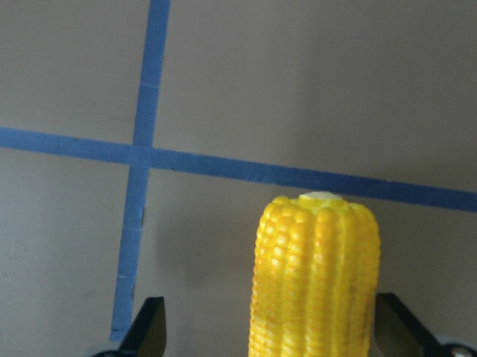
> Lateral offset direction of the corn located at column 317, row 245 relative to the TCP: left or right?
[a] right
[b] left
[a] right
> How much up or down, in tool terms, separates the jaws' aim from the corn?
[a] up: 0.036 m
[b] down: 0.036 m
[a] up: 0.036 m
